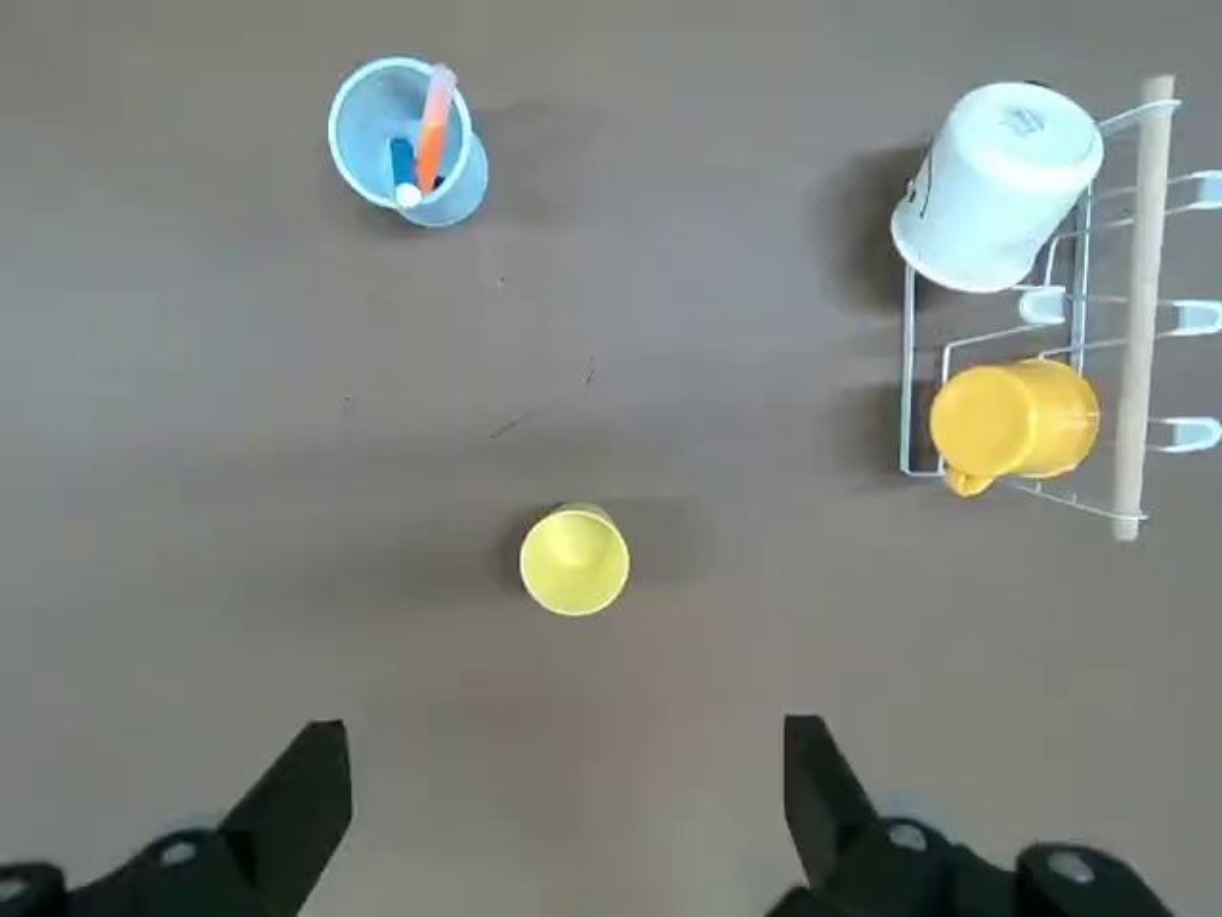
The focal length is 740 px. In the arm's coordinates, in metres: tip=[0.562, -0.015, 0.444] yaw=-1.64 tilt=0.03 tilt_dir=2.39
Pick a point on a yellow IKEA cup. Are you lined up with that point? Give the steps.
Yellow IKEA cup: at (573, 560)
Going straight down, the gripper lands at: (616, 453)
Gap right in the image ≈ -0.032 m
Gap up in the image ≈ -0.076 m
Image right, in the arm's axes = (cos(yaw), sin(yaw)) = (cos(-1.64), sin(-1.64)) = (-0.069, -0.998)
Image up, in the arm's axes = (-sin(yaw), cos(yaw)) = (0.998, -0.069)
Move = gap right × image right + gap up × image up = -0.032 × (-0.069, -0.998) + (-0.076) × (0.998, -0.069) = (-0.074, 0.037) m
Goal = tip + move = (0.562, -0.015) + (-0.074, 0.037) = (0.488, 0.022) m
Distance to move = √((-0.074)² + 0.037²) = 0.083 m
Lined up (within 0.02 m)? 0.083 ≥ 0.02, so no
